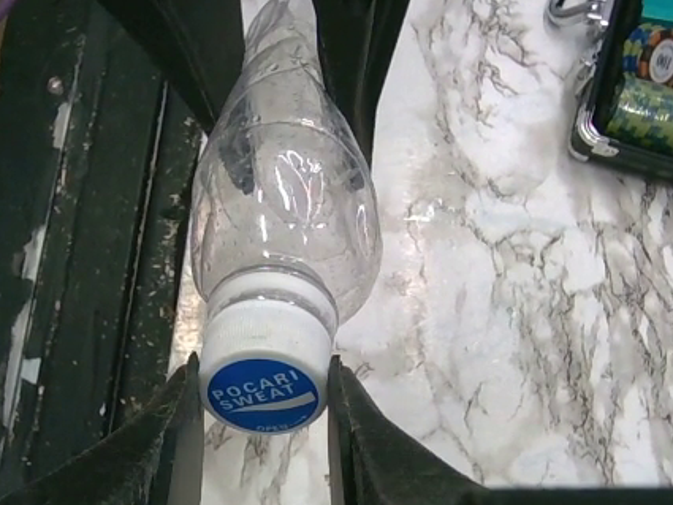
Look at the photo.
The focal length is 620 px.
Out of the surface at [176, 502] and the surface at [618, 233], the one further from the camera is the surface at [618, 233].
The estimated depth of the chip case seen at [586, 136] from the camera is 0.405 m.
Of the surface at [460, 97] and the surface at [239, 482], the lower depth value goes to the surface at [239, 482].
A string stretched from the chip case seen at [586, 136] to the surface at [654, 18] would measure 0.104 m.
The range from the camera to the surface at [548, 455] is 0.375 m.
